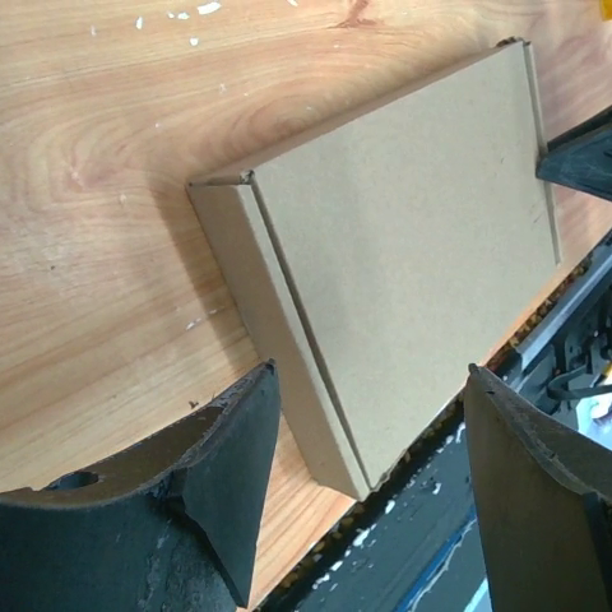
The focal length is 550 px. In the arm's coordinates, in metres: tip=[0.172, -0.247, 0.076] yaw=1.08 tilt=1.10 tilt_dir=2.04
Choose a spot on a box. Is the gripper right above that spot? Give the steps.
Box: pixel (380, 223)
Where the gripper would land: (224, 349)
Offset right in the picture ≈ 0.052 m
Offset up in the picture ≈ 0.046 m
Picture right, in the arm's axes = (cos(yaw), sin(yaw)) = (cos(1.08), sin(1.08)) = (0.471, 0.882)
Picture up, in the arm's axes = (-sin(yaw), cos(yaw)) = (-0.882, 0.471)
Move = offset right · picture right + offset up · picture up = 0.052 · (0.471, 0.882) + 0.046 · (-0.882, 0.471) = (-0.016, 0.068) m
New position = tip + move = (0.172, -0.247) + (-0.016, 0.068) = (0.156, -0.179) m
Distance to move = √((-0.016)² + 0.068²) = 0.070 m
Lined up (within 0.02 m)? 0.070 ≥ 0.02, so no
